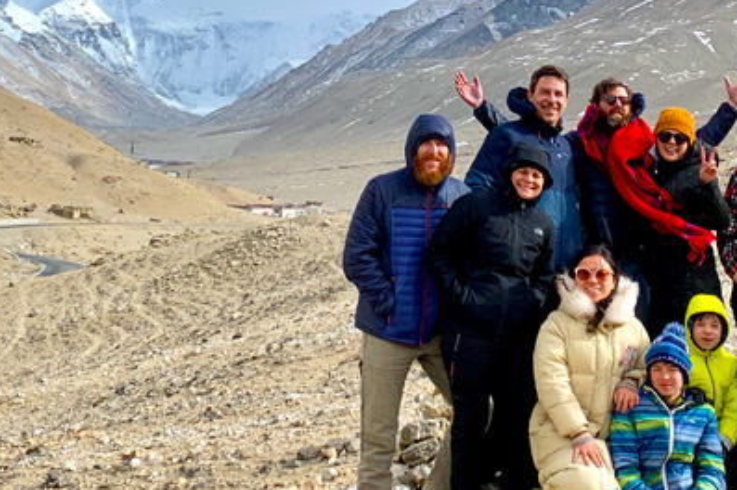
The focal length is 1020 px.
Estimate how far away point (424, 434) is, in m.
7.15
